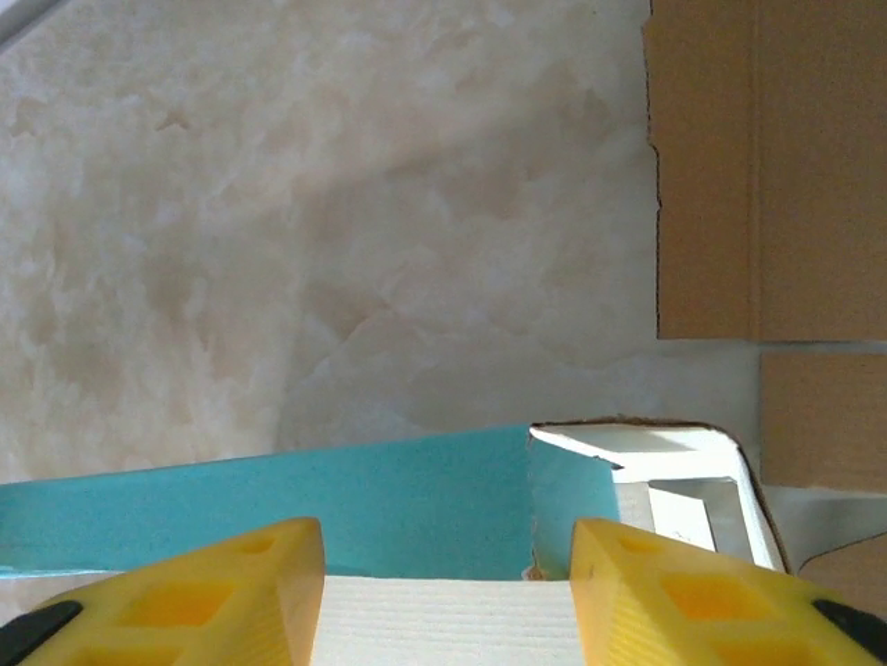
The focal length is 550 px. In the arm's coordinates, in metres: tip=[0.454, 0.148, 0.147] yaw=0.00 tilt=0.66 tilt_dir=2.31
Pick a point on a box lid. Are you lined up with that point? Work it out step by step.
Box lid: at (768, 90)
Spot straight below the gripper: (480, 521)
Gap right in the picture ~ 0.057 m
Gap up in the picture ~ 0.120 m
Picture right, in the arm's axes = (cos(yaw), sin(yaw)) = (cos(0.00), sin(0.00)) = (1.000, 0.000)
Picture up, in the arm's axes = (-sin(yaw), cos(yaw)) = (0.000, 1.000)
Move = gap right * picture right + gap up * picture up = 0.057 * (1.000, 0.000) + 0.120 * (0.000, 1.000) = (0.057, 0.120) m
New position = tip + move = (0.454, 0.148) + (0.057, 0.120) = (0.511, 0.268) m
Length of the move = sqrt(0.057**2 + 0.120**2) = 0.133 m
Lined up (within 0.02 m)? 0.133 >= 0.02, so no
